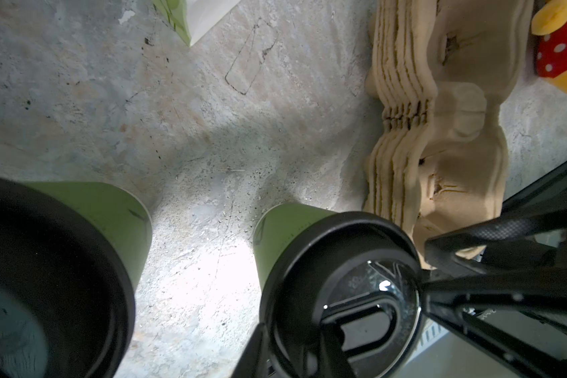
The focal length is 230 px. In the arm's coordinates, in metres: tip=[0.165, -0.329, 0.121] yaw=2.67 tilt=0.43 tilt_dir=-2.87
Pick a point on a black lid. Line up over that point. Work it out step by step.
Black lid: pixel (341, 288)
Going straight down, the gripper lands at: (287, 336)
Offset right in the image: about 0.019 m
Offset up in the image: about 0.022 m
Image right, in the arm's axes = (cos(yaw), sin(yaw)) = (cos(2.67), sin(2.67)) = (-0.891, 0.454)
Image up, in the arm's axes = (-sin(yaw), cos(yaw)) = (-0.454, -0.891)
Move = offset right * image right + offset up * image up = 0.019 * (-0.891, 0.454) + 0.022 * (-0.454, -0.891) = (-0.027, -0.011) m
Target = tip + move = (0.165, -0.329) + (-0.027, -0.011) = (0.138, -0.340) m
Distance to move = sqrt((-0.027)^2 + (-0.011)^2) = 0.029 m
Already lined up (within 0.02 m)? 0.029 >= 0.02, so no
